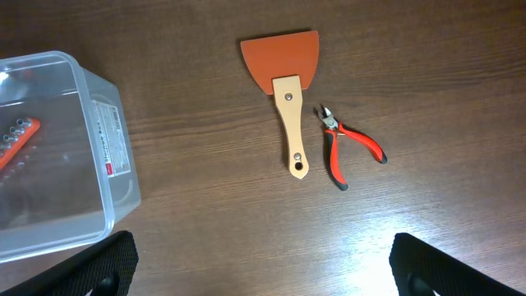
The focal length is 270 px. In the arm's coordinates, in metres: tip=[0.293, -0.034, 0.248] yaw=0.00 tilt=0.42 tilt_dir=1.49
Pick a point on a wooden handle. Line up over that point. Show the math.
Wooden handle: pixel (288, 85)
Spot straight below the gripper: (254, 170)
Gap right in the image ≈ 0.042 m
Gap up in the image ≈ 0.109 m
Image right, in the arm's axes = (cos(yaw), sin(yaw)) = (cos(0.00), sin(0.00)) = (1.000, 0.000)
Image up, in the arm's axes = (-sin(yaw), cos(yaw)) = (0.000, 1.000)
Move = gap right · image right + gap up · image up = 0.042 · (1.000, 0.000) + 0.109 · (0.000, 1.000) = (0.042, 0.109) m
Goal = tip + move = (0.293, -0.034) + (0.042, 0.109) = (0.335, 0.075) m
Distance to move = √(0.042² + 0.109²) = 0.117 m
Lined up before the move (within 0.02 m)? 0.117 ≥ 0.02, so no
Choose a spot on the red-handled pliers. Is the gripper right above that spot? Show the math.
Red-handled pliers: pixel (337, 127)
Spot straight below the gripper: (254, 170)
Gap right in the image ≈ 0.108 m
Gap up in the image ≈ 0.057 m
Image right, in the arm's axes = (cos(yaw), sin(yaw)) = (cos(0.00), sin(0.00)) = (1.000, 0.000)
Image up, in the arm's axes = (-sin(yaw), cos(yaw)) = (0.000, 1.000)
Move = gap right · image right + gap up · image up = 0.108 · (1.000, 0.000) + 0.057 · (0.000, 1.000) = (0.108, 0.057) m
Goal = tip + move = (0.293, -0.034) + (0.108, 0.057) = (0.401, 0.023) m
Distance to move = √(0.108² + 0.057²) = 0.122 m
Lined up (within 0.02 m)? 0.122 ≥ 0.02, so no
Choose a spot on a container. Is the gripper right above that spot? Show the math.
Container: pixel (70, 193)
Spot straight below the gripper: (254, 170)
Gap right in the image ≈ -0.244 m
Gap up in the image ≈ -0.032 m
Image right, in the arm's axes = (cos(yaw), sin(yaw)) = (cos(0.00), sin(0.00)) = (1.000, 0.000)
Image up, in the arm's axes = (-sin(yaw), cos(yaw)) = (0.000, 1.000)
Move = gap right · image right + gap up · image up = -0.244 · (1.000, 0.000) + (-0.032) · (0.000, 1.000) = (-0.244, -0.032) m
Goal = tip + move = (0.293, -0.034) + (-0.244, -0.032) = (0.049, -0.066) m
Distance to move = √((-0.244)² + (-0.032)²) = 0.246 m
Lined up (within 0.02 m)? 0.246 ≥ 0.02, so no
